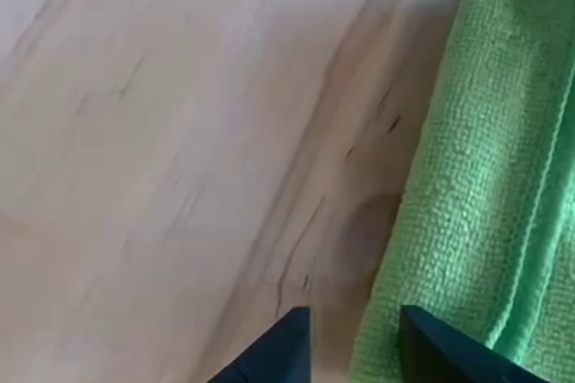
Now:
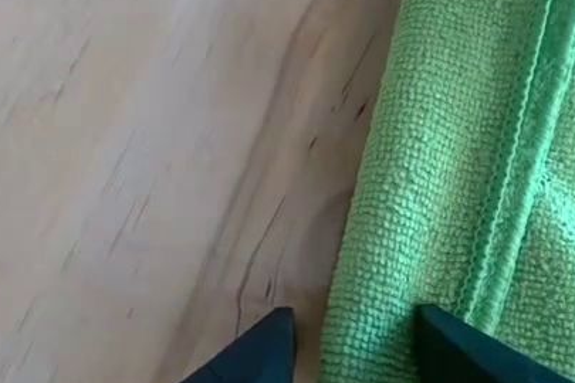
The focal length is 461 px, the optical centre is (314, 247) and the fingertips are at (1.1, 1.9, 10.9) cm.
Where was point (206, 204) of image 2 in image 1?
[253, 202]
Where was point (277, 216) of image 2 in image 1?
[316, 214]
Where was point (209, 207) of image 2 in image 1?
[256, 205]
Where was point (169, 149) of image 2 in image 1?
[221, 150]
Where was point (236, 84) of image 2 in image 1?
[283, 95]
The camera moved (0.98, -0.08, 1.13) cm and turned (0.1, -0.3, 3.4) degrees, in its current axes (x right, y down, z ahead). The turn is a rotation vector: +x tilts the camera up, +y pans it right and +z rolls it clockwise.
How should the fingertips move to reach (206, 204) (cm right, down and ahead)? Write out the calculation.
In image 1: (253, 202)
Lens distortion: small
Corrected for the turn = (253, 202) rotated by (-0.1, 0.3, -3.4) degrees = (253, 206)
Disparity in x = 253 - 206 = 47 px
Pixels from centre = 253 - 314 = -61 px
Depth = (focal length × move right - pixels from centre × move ahead) / disparity = (461 × 0.98 - (-61) × 1.13) / 47 = (451.78 - (-68.93)) / 47 = 520.71 / 47 = 11.1 cm
Right of the camera = (x - centre x) × depth / focal length = (206 - 314) × 11.1 / 461 = -2.6 cm
Down from the camera = (y - centre y) × depth / focal length = (204 - 247) × 11.1 / 461 = -1.0 cm
From the fingertips = (right, down, depth) - fingertips = (-2.6, -1.0, 11.1) - (1.1, 1.9, 10.9) = (-3.7, -2.9, 0.2) cm
Would closing now pinch that exact spot? no
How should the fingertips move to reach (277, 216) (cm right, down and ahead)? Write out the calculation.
In image 1: (316, 214)
Lens distortion: small
Corrected for the turn = (316, 214) rotated by (-0.1, 0.3, -3.4) degrees = (316, 215)
Disparity in x = 316 - 277 = 39 px
Pixels from centre = 316 - 314 = 2 px
Depth = (focal length × move right - pixels from centre × move ahead) / disparity = (461 × 0.98 - 2 × 1.13) / 39 = (451.78 - 2.26) / 39 = 449.52 / 39 = 11.5 cm
Right of the camera = (x - centre x) × depth / focal length = (277 - 314) × 11.5 / 461 = -0.9 cm
Down from the camera = (y - centre y) × depth / focal length = (216 - 247) × 11.5 / 461 = -0.8 cm
From the fingertips = (right, down, depth) - fingertips = (-0.9, -0.8, 11.5) - (1.1, 1.9, 10.9) = (-2.0, -2.7, 0.6) cm
Would closing now pinch that exact spot? no
